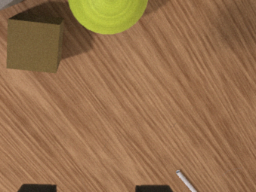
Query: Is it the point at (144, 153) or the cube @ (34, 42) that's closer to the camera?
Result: the cube @ (34, 42)
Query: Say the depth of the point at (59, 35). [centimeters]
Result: approximately 15.6cm
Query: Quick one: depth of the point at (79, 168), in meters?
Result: approximately 0.220m
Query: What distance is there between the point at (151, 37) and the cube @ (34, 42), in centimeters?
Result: approximately 7.3cm
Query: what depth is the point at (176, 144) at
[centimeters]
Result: approximately 22.1cm
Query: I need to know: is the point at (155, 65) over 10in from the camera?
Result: no
